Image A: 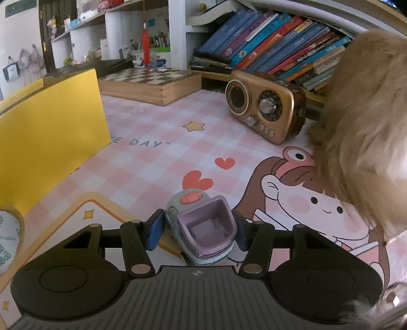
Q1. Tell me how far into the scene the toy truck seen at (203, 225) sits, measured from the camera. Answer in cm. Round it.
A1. 12 cm.

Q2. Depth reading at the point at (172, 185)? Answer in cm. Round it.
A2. 20 cm.

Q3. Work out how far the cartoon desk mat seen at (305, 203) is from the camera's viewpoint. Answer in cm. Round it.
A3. 18 cm.

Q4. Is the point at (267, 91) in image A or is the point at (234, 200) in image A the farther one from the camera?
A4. The point at (267, 91) in image A.

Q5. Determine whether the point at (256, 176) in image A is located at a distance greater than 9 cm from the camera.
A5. Yes.

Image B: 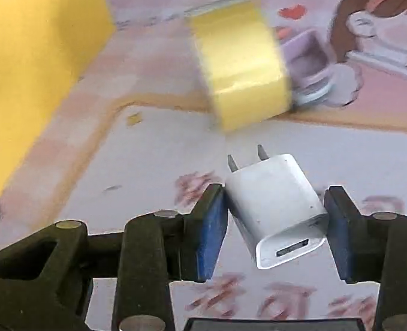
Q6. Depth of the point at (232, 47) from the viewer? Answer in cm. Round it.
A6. 24 cm.

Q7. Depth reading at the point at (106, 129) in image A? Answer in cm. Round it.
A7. 25 cm.

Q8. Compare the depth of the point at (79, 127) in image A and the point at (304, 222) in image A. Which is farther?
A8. The point at (79, 127) in image A.

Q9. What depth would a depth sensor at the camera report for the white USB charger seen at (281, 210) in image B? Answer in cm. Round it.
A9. 13 cm.

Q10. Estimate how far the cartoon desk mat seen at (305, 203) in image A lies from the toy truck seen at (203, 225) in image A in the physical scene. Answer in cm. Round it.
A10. 13 cm.

